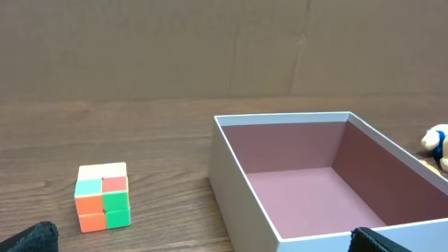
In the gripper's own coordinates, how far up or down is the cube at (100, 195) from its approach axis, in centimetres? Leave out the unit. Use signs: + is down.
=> 11
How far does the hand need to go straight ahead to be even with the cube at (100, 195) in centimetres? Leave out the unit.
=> 16
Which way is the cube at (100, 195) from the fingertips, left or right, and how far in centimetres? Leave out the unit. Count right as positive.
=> -10
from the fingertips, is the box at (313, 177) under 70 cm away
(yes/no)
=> yes
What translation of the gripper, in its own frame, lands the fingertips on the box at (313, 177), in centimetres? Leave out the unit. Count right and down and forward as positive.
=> 15, 17, 27
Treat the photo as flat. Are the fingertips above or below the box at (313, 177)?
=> below
